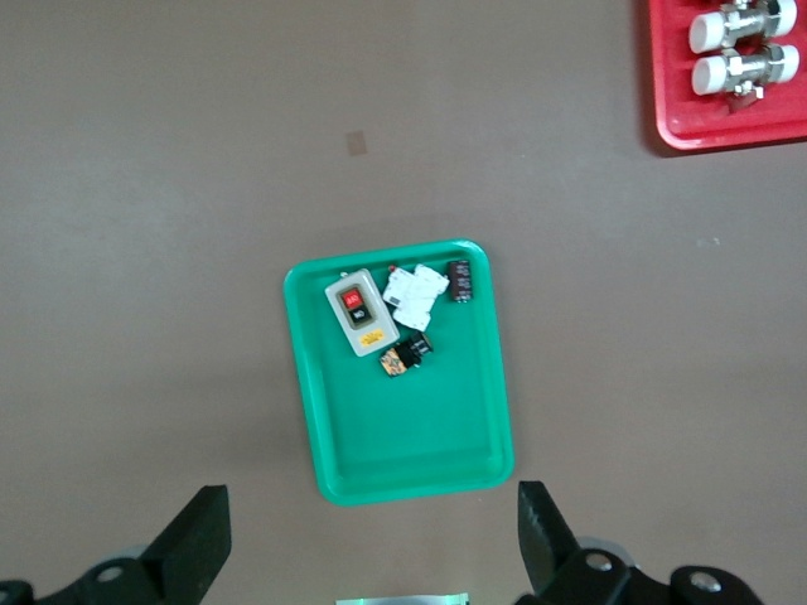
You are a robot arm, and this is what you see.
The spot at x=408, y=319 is 35mm above the tabletop.
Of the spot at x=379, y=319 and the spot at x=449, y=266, the spot at x=379, y=319 is higher.
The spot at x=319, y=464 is 25mm above the tabletop.
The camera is 645mm above the tabletop.
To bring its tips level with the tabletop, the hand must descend 489mm.
